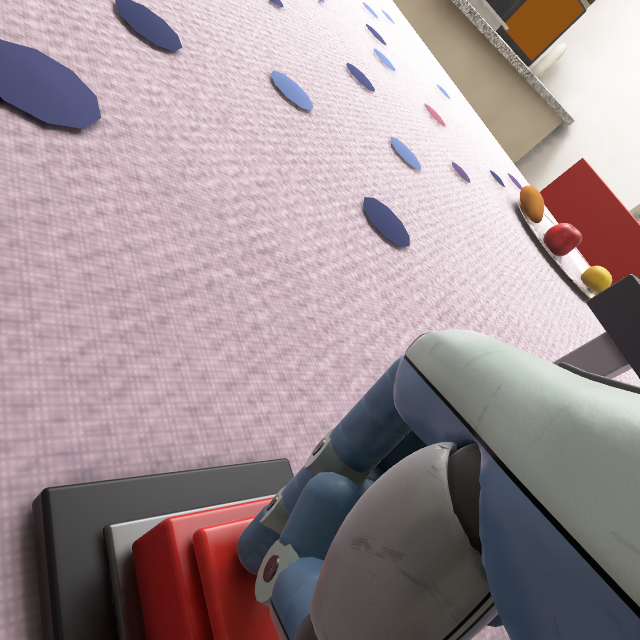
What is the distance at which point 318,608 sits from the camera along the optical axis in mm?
82

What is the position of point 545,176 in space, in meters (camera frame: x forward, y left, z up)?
(3.173, -1.416, 0.901)

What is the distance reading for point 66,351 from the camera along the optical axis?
193 mm

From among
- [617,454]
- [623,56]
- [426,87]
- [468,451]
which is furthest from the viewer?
[623,56]

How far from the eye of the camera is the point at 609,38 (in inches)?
117.70

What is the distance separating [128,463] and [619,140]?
11.226 ft

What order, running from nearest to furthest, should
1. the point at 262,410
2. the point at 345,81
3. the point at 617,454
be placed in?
the point at 617,454
the point at 262,410
the point at 345,81

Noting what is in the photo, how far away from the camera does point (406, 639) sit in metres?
0.072

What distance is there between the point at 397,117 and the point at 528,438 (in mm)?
779

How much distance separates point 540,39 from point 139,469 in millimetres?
3330

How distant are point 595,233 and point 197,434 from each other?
5.504 feet

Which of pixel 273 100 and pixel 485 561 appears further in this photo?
pixel 273 100

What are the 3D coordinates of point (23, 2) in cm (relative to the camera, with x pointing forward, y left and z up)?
(30.6, 17.9, 19.2)

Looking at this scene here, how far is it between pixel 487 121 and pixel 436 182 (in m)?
2.474

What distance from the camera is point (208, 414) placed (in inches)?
8.64

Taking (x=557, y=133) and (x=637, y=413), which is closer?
(x=637, y=413)

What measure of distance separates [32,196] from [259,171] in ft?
0.601

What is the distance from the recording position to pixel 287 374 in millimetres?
268

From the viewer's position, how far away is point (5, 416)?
0.166 metres

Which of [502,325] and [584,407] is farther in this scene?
[502,325]

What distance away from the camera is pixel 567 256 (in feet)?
3.429

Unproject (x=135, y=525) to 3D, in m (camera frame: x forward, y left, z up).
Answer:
(0.159, 0.058, -0.065)

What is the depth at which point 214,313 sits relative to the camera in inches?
10.17
